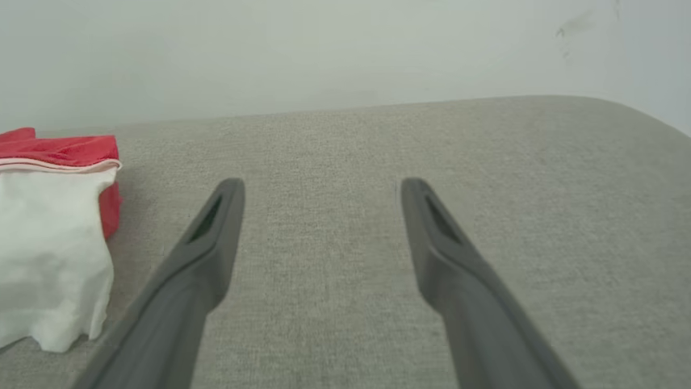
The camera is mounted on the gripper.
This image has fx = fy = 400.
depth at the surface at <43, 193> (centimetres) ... 18
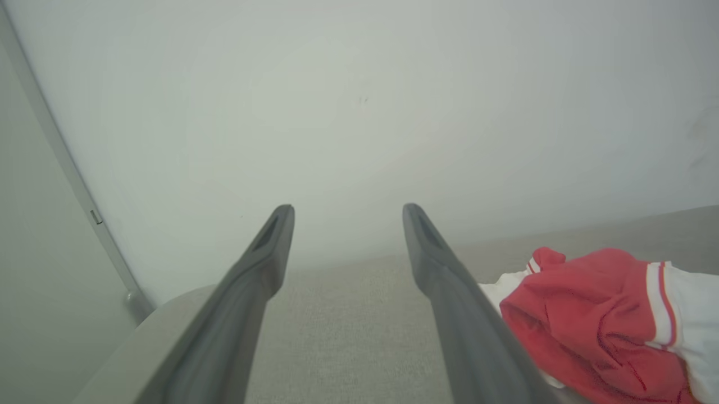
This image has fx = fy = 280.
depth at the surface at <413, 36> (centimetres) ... 51
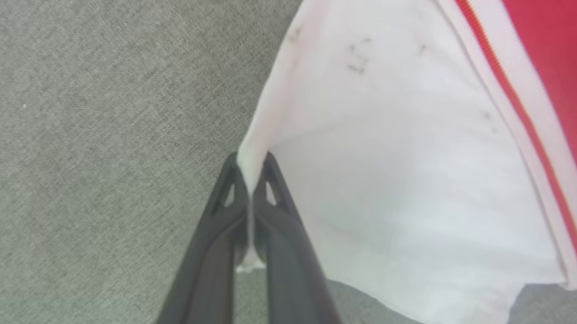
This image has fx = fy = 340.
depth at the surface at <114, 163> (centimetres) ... 13
